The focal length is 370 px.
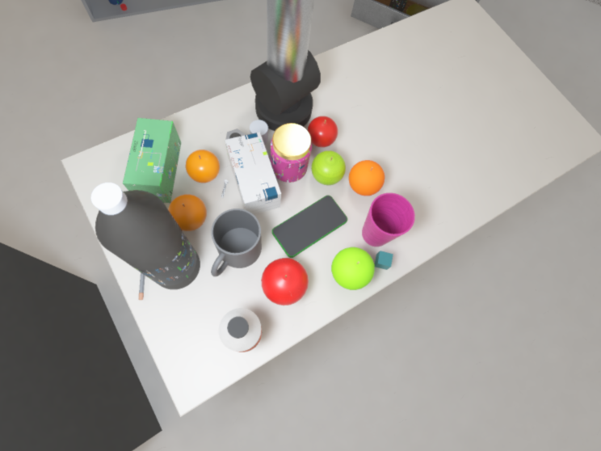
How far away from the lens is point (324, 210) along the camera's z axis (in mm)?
734

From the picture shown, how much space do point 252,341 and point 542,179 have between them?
721 millimetres

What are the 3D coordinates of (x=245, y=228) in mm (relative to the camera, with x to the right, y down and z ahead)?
(-106, 6, 711)

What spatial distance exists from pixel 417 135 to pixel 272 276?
0.470 m

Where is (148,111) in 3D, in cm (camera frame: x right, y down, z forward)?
(-65.7, -49.0, 160.7)

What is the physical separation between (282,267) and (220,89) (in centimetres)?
130.4

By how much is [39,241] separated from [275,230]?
113.8 centimetres

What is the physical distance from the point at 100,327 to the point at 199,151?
0.787 m

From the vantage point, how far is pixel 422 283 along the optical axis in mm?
1448

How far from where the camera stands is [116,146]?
0.753 m

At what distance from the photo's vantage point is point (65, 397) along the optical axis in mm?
783

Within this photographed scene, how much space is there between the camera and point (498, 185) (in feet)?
2.619

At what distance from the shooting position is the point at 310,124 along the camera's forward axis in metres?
0.757

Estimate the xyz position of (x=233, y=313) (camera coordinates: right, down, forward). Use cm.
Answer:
(-10.2, 13.3, 55.9)

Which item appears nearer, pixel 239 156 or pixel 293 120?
pixel 239 156

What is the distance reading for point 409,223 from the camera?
64.7 cm

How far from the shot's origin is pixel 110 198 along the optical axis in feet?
1.274

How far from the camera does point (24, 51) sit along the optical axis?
1658 mm

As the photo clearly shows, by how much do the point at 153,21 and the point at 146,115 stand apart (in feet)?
1.739
